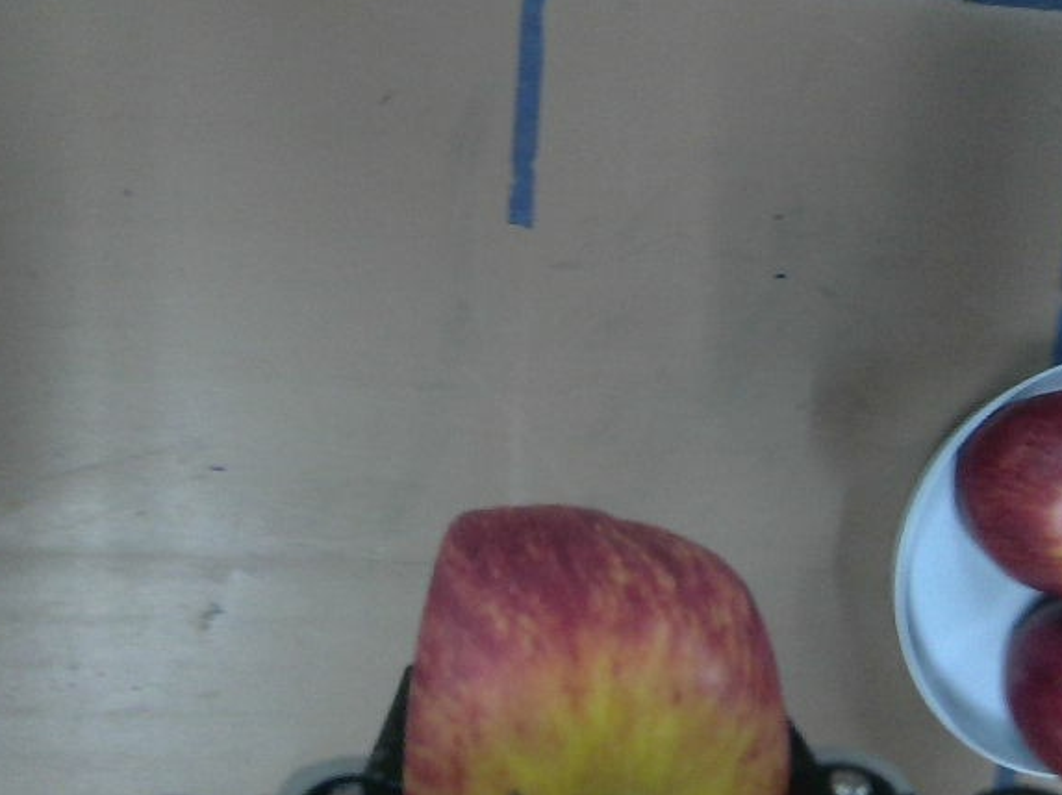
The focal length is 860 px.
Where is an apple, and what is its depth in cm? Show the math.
Pixel: (594, 703)
Edges: (412, 674), (777, 674)
Size in pixels = 777 - 412 = 365 px
Actual size ~ 5.3 cm
Depth = focal length * actual size / size in pixels = 860 * 5.3 / 365 = 12.5 cm
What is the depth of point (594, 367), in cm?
34.9
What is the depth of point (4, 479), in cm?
33.6
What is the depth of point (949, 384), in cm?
36.1
